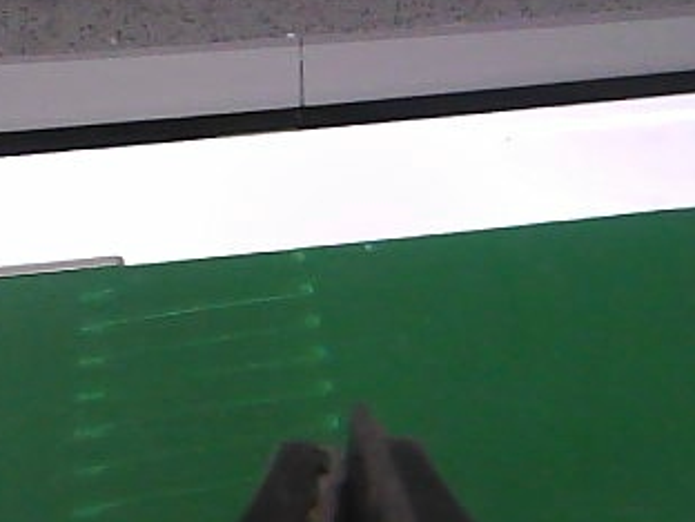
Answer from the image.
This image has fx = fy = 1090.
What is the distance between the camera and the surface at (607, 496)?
32.0cm from the camera.
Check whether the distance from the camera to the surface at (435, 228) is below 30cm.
no
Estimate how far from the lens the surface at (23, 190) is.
That's 53.3cm.
